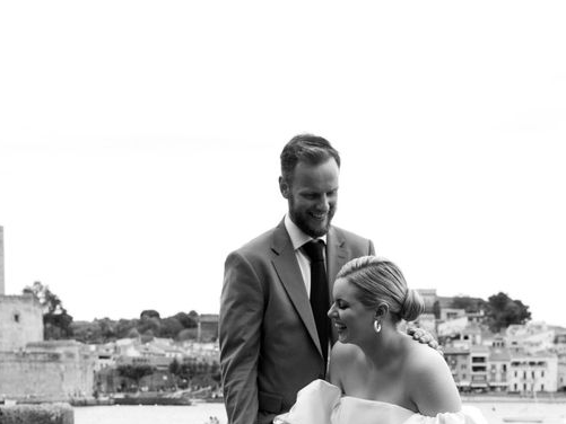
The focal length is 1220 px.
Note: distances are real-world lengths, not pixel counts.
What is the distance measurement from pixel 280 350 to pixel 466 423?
27.6 inches

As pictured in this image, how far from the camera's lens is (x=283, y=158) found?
13.0 feet

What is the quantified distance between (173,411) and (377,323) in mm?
65972

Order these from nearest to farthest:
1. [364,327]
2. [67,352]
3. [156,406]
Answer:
[364,327] < [67,352] < [156,406]

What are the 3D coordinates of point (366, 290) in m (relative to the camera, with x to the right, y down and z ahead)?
(0.25, 0.23, 3.63)

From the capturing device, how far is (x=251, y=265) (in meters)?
4.01

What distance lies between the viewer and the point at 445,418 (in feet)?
11.6

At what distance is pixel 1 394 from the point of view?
53777 mm

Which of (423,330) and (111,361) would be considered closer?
(423,330)

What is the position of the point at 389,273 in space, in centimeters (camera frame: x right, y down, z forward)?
(32, 18, 364)

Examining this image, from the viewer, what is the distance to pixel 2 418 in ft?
106

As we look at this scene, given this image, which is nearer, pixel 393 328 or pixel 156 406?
pixel 393 328

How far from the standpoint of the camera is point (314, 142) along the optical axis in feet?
12.9

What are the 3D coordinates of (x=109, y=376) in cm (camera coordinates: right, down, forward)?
(-1132, 1070, 7935)

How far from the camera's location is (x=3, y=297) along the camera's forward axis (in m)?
57.4

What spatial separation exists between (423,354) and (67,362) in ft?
177

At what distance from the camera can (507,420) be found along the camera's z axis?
58426mm

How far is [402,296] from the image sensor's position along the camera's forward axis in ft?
12.0

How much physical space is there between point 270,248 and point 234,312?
250mm

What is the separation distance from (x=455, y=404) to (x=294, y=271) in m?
0.76

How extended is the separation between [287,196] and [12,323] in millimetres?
55291

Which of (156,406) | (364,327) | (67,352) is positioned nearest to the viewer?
(364,327)

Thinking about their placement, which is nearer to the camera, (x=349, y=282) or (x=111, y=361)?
(x=349, y=282)
